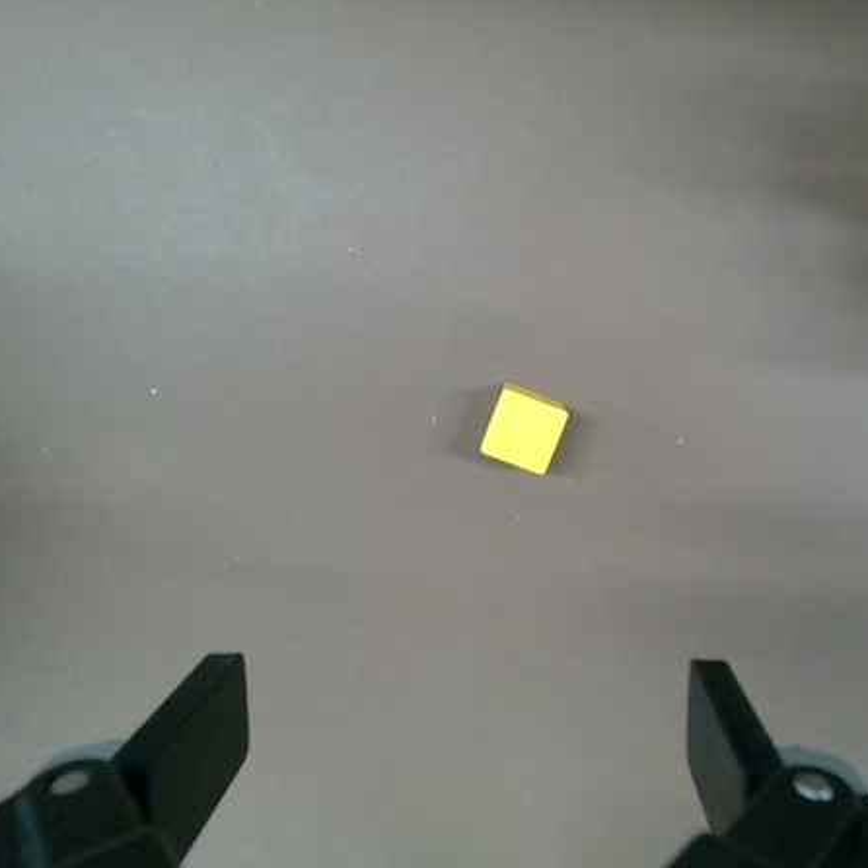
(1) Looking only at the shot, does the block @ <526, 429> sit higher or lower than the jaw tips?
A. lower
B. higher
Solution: B
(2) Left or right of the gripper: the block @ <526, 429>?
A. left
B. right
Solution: B
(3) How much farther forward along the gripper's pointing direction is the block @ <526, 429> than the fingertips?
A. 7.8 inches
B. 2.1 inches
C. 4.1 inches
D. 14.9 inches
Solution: D
